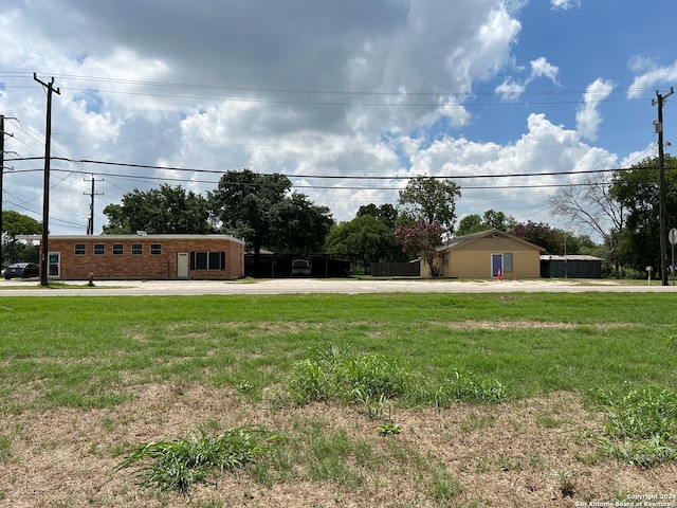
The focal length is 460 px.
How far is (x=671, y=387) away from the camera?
4617 mm

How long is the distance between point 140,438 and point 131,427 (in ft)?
0.98

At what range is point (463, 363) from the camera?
18.6ft

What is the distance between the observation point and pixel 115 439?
3.52 meters

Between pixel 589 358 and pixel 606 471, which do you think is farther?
pixel 589 358

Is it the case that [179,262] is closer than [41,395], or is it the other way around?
[41,395]

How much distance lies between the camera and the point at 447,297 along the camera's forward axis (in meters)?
15.2

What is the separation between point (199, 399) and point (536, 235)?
57.5 m

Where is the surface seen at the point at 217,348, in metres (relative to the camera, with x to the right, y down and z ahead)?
(-1.84, 1.44, 6.98)

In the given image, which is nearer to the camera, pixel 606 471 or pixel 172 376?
pixel 606 471

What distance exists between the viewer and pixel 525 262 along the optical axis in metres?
39.7

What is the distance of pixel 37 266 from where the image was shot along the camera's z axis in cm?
3603

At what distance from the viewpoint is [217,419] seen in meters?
3.90

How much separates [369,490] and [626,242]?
4673cm

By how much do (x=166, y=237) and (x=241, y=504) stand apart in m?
33.9

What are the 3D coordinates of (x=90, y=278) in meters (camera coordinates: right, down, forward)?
(-13.71, 1.37, 25.36)

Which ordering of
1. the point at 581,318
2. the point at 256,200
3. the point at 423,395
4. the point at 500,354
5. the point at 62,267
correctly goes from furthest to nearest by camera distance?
the point at 256,200
the point at 62,267
the point at 581,318
the point at 500,354
the point at 423,395

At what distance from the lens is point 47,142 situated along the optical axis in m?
25.2

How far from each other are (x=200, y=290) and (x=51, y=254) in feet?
67.4

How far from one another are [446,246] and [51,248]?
32825 millimetres

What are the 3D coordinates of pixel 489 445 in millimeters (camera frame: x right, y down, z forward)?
(1119, 1418, 3406)

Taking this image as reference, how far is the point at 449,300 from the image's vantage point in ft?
48.4

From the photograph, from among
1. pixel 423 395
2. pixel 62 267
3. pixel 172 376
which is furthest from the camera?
pixel 62 267
